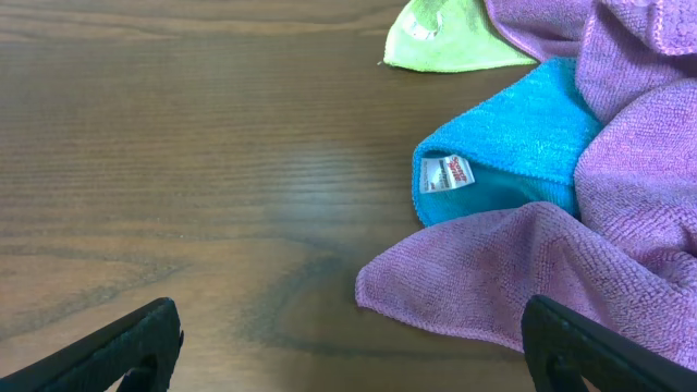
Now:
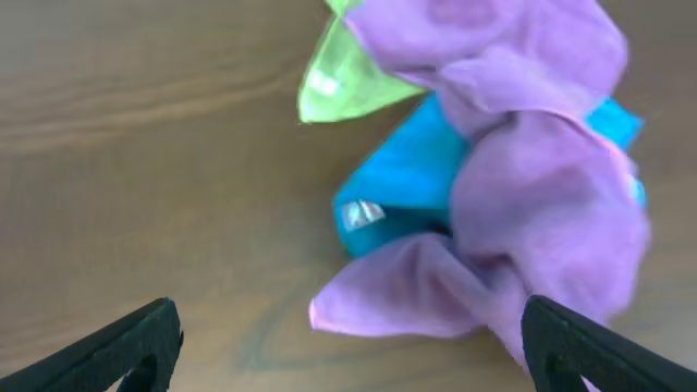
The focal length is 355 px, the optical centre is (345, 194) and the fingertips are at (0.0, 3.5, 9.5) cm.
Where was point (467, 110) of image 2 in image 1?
[620, 60]
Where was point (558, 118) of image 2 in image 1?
out of view
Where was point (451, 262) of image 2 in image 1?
[592, 238]
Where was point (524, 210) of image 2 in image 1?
out of view
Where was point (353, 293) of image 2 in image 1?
[424, 265]
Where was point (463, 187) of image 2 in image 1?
[610, 149]
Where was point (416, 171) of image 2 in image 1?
[528, 134]
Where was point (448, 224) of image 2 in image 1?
[570, 203]
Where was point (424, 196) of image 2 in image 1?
[539, 164]
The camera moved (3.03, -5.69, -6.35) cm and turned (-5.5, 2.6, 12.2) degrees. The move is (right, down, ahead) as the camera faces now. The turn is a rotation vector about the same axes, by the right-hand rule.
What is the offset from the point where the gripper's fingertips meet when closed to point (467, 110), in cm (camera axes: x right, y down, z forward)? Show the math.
In image 1: (620, 60)
Lens distortion: small
With the camera's turn undone = (620, 60) rotated by (5.5, -2.6, -12.2) degrees = (570, -31)
Shift in y = -31 - 110 = -141 px
Pixels from centre = -31 - 194 = -225 px
Depth = (focal length · move down - pixels from centre · move ahead) / shift = (355 · (-5.69) - (-225) · (-6.35)) / (-141) = (-2019.95 - 1428.75) / (-141) = -3448.7 / (-141) = 24.5 cm
Right of the camera = (x - centre x) · depth / focal length = (467 - 345) · 24.5 / 355 = 8.4 cm
Down from the camera = (y - centre y) · depth / focal length = (110 - 194) · 24.5 / 355 = -5.8 cm
From the fingertips = (right, down, depth) - fingertips = (8.4, -5.8, 24.5) - (0.0, 3.5, 9.5) = (8.4, -9.3, 15.0) cm
Between the fingers? no
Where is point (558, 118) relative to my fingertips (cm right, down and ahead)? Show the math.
In image 1: out of view, so can't triangulate
Depth ≈ 21.7 cm
Right of the camera ≈ 13.2 cm
Down from the camera ≈ -4.7 cm
From the fingertips = (right, down, depth) - fingertips = (13.2, -4.7, 21.7) - (0.0, 3.5, 9.5) = (13.2, -8.2, 12.2) cm
Between the fingers? no
